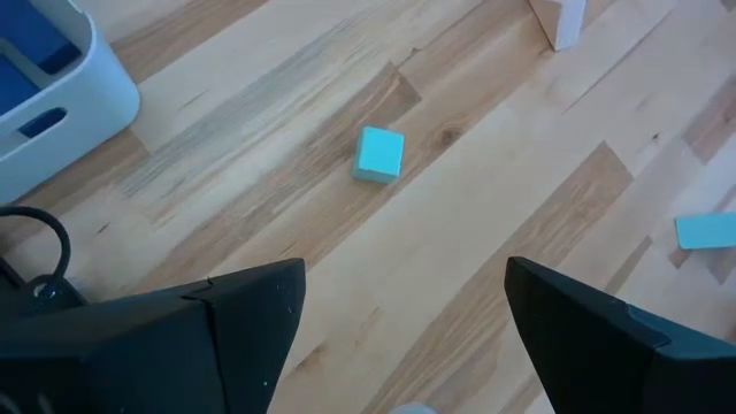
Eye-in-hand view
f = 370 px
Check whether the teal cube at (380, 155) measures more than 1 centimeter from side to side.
Yes.

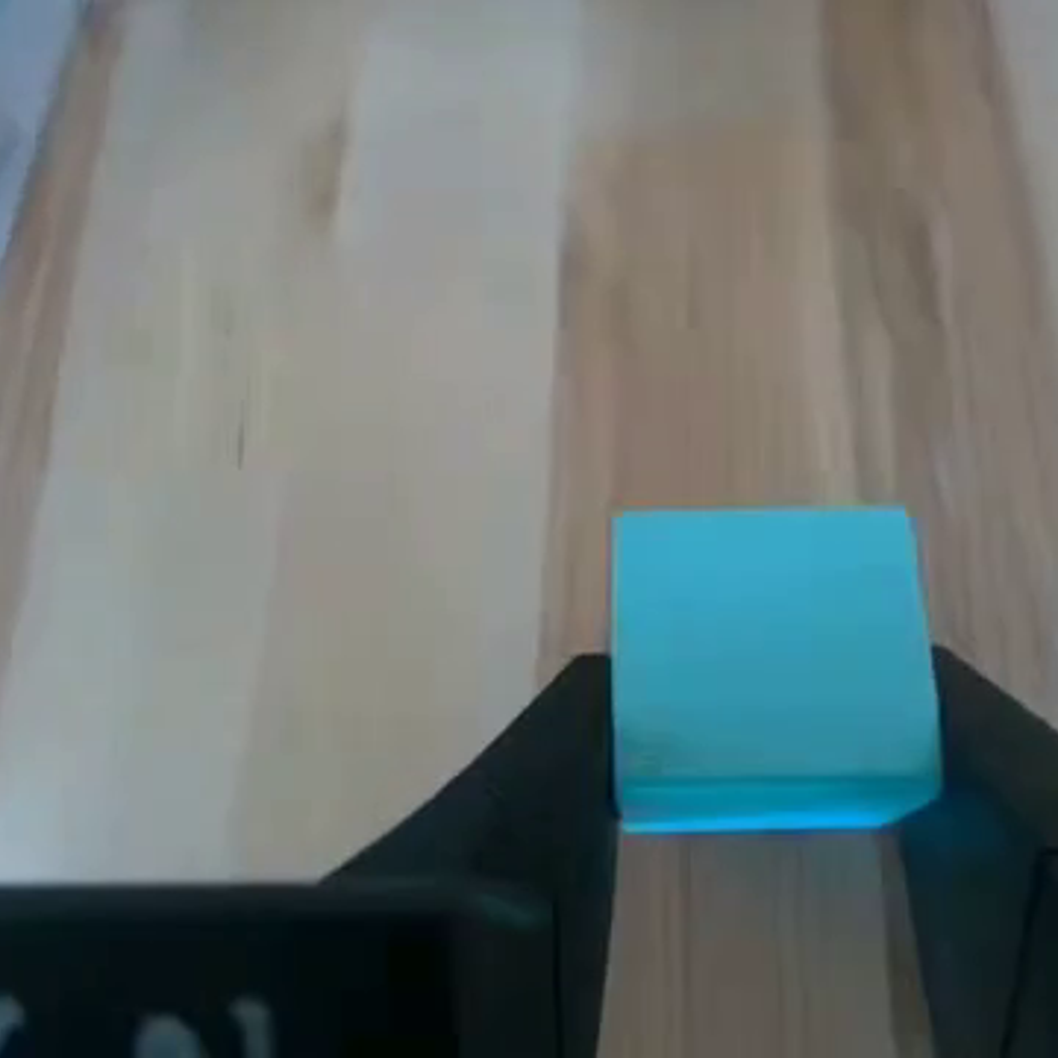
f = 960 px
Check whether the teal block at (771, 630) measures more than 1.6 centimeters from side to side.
Yes.

